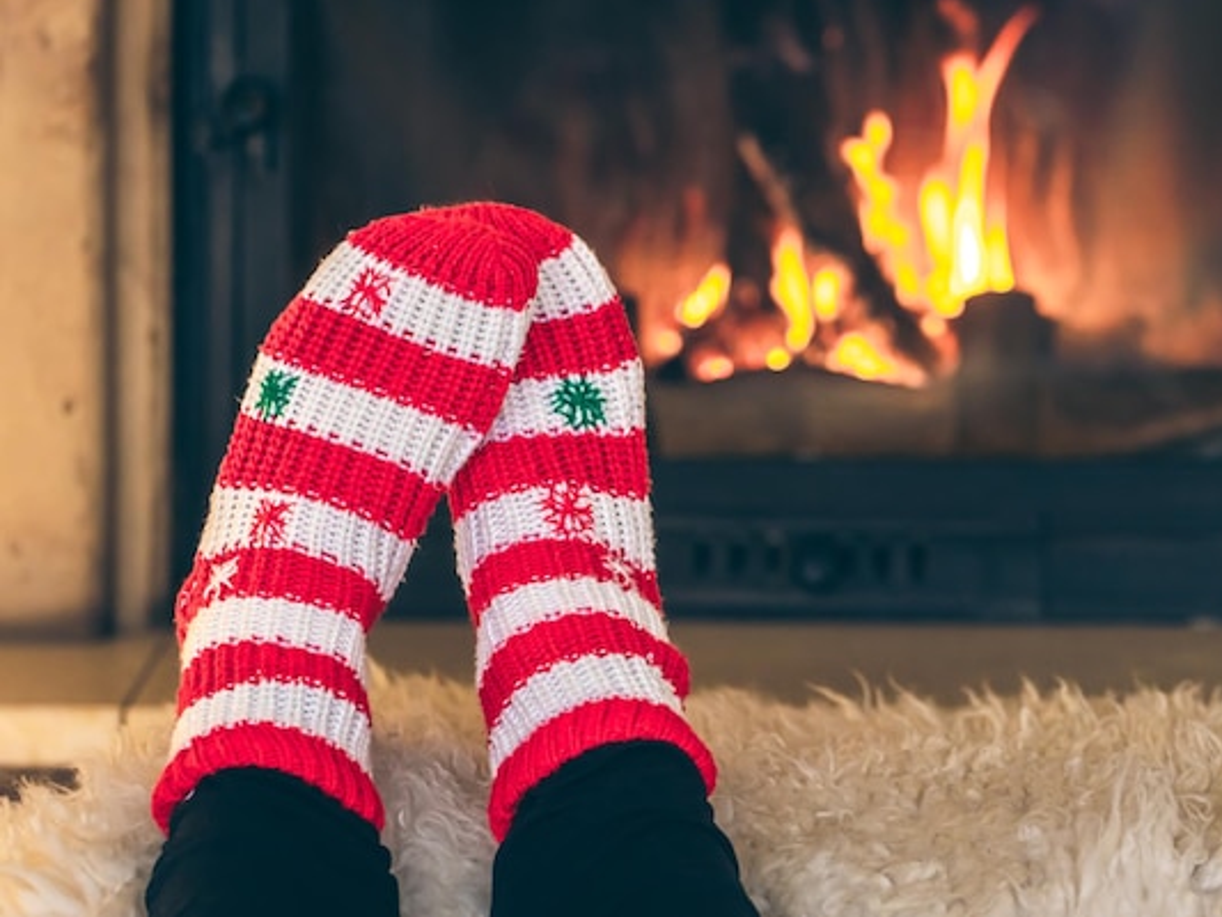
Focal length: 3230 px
The sock cuff @ x=269, y=757 appears at a camera distance of 1.32 m.
Side to side, the width of the knitted sock @ x=342, y=489 is about 0.10 m.
Going straight from the knitted sock @ x=342, y=489 to the sock cuff @ x=269, y=757 covers 0.20 m.
Measured along its longest side, the knitted sock @ x=342, y=489 is about 0.32 m.
